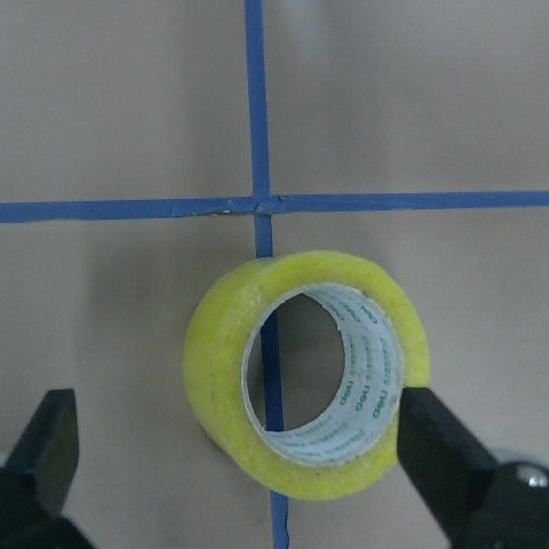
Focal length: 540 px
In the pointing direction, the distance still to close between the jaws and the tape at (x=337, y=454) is 78 millimeters.
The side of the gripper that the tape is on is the right.
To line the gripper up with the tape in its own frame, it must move 62 millimeters down.
